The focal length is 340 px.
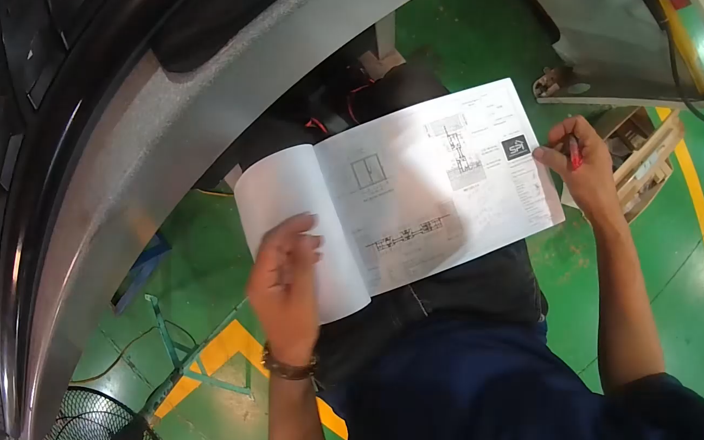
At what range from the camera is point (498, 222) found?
400 mm

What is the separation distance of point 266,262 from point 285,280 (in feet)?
0.083

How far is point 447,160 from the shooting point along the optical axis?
0.405 metres

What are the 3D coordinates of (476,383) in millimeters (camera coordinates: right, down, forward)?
(109, 149, 263)

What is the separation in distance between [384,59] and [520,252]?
725 millimetres

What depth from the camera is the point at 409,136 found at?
0.407 metres

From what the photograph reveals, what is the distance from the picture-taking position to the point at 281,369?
0.328m

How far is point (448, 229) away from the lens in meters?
0.409

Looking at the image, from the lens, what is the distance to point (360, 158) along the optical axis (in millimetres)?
413

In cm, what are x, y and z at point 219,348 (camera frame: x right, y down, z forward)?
(-60.2, 54.9, 131.4)

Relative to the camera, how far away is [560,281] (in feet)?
3.648

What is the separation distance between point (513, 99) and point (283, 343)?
411 mm

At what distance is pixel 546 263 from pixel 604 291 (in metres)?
0.935

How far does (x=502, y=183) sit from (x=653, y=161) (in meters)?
1.011

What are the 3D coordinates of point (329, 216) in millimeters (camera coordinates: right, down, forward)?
(-28, -4, 409)

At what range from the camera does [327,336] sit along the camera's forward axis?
45.1 centimetres

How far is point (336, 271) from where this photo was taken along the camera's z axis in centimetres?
39.5

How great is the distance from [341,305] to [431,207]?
0.164 meters
